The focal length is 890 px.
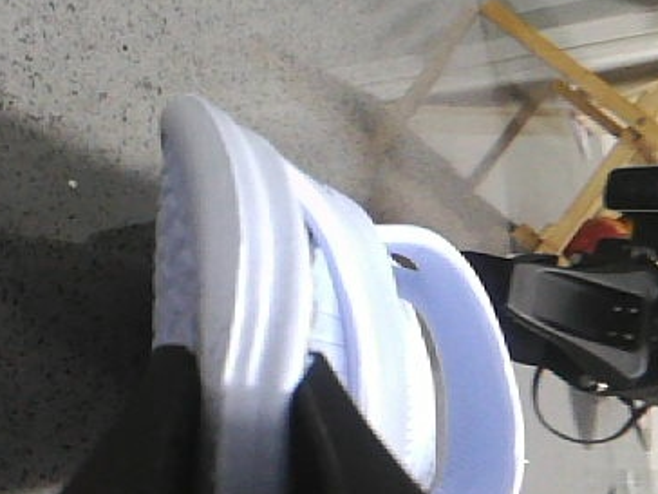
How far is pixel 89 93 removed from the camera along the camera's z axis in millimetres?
286

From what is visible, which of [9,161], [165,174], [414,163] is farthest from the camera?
[414,163]

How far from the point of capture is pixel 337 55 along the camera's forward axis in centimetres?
51.2

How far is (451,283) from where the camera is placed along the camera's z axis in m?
0.276

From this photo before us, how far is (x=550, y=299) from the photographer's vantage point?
396 mm

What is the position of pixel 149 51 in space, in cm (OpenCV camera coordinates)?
(-6.7, -7.2, 32.2)

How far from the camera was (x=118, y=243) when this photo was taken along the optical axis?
0.969 ft

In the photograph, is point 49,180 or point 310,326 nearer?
point 310,326

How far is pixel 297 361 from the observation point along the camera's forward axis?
108mm

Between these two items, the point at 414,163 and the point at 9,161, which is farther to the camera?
the point at 414,163

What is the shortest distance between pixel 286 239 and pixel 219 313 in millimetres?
14

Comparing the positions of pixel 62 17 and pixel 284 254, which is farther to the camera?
pixel 62 17

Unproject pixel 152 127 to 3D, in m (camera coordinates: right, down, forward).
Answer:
(-0.065, -0.044, 0.322)

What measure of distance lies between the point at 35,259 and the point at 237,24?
0.179 meters

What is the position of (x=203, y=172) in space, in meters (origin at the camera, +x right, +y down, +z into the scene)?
(-0.017, -0.010, 0.120)

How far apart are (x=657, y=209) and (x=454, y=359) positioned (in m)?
0.223

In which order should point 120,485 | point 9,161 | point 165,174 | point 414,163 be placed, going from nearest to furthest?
point 120,485
point 165,174
point 9,161
point 414,163

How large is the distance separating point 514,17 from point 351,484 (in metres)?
0.900

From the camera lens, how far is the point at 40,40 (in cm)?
26.5

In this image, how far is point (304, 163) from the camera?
451 mm

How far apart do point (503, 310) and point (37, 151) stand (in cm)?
22.4

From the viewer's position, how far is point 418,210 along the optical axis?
2.088 feet

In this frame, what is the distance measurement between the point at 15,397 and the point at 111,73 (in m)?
0.116
